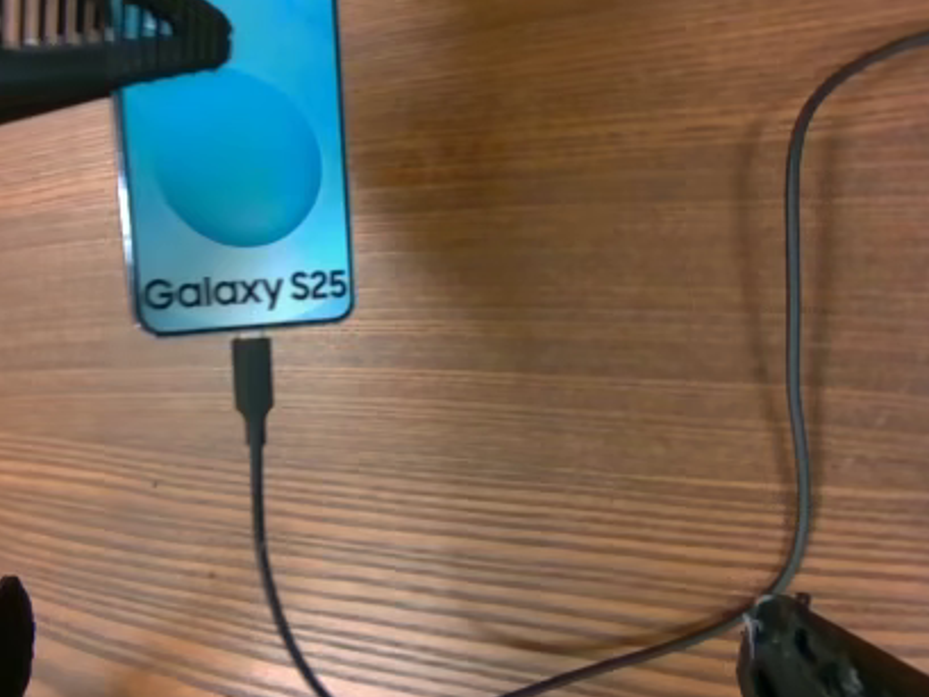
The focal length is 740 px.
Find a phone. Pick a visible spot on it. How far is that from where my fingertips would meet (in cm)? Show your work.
Where the fingertips would meet: at (386, 627), depth ~ 9.5 cm
Phone: at (230, 132), depth ~ 21.4 cm
Forward = object depth - fingertip depth = 21.4 - 9.5 = 11.9 cm
Right of the fingertips ~ -4.6 cm
Down from the fingertips ~ -10.0 cm
Total distance = sqrt(forward**2 + right**2 + down**2) = sqrt(11.9**2 + (-4.6)**2 + (-10.0)**2) = 16.2 cm
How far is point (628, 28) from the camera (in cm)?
26.6
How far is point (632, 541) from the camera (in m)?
0.28
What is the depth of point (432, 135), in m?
0.30
